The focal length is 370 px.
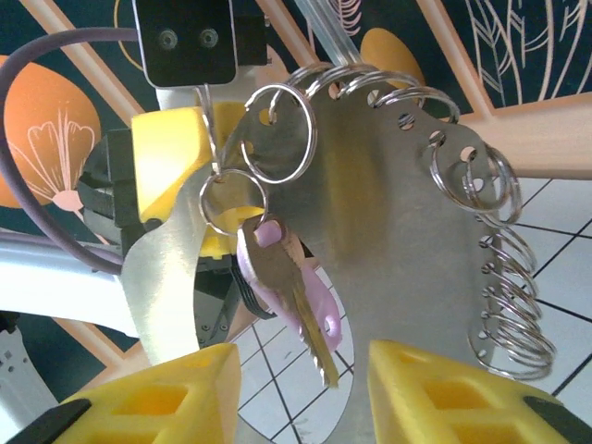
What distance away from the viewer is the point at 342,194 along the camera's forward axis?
0.394ft

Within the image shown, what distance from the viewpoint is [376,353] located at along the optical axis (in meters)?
0.083

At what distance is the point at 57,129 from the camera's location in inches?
25.94

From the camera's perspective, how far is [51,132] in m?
0.656

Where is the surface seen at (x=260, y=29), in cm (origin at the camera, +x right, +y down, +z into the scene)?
(-1.7, -9.2, 17.1)

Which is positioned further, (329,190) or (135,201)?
(135,201)

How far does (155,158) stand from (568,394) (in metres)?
0.365

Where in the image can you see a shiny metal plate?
[388,230]

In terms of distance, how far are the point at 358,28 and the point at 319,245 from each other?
704mm

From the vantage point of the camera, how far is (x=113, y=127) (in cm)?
68.5

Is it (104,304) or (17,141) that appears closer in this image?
(104,304)

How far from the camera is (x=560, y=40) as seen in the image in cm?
41.9

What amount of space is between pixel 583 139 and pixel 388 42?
0.353 metres

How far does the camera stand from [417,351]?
82 mm

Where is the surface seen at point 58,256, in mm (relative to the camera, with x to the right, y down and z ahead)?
(-182, 24, 278)

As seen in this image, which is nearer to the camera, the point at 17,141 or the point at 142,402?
the point at 142,402

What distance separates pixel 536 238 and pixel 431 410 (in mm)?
487

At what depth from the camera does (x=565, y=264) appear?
1.309ft

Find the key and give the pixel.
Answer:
(289,289)

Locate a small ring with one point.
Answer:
(232,198)
